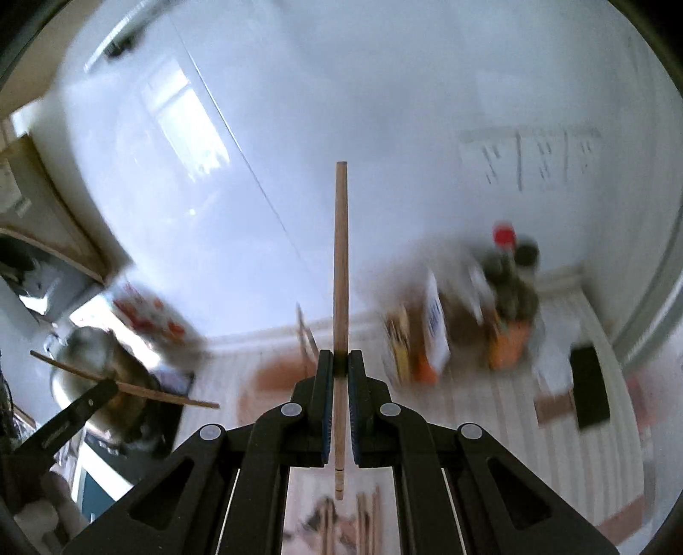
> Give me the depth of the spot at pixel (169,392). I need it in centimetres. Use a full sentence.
The z-distance from the camera to the spot at pixel (169,392) is 61.4 cm.
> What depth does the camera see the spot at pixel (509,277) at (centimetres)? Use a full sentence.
The distance from the camera to the spot at pixel (509,277) is 30.7 cm.
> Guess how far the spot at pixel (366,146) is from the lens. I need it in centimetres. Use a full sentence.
Seen from the camera, the spot at pixel (366,146) lies at a depth of 29.4 cm.
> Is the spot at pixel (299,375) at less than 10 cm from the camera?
No
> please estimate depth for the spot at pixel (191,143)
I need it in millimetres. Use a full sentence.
The estimated depth of the spot at pixel (191,143) from the camera is 279 mm.
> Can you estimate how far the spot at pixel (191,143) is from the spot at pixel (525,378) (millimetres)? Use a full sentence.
The Euclidean distance from the spot at pixel (525,378) to the spot at pixel (191,143) measures 643 mm.
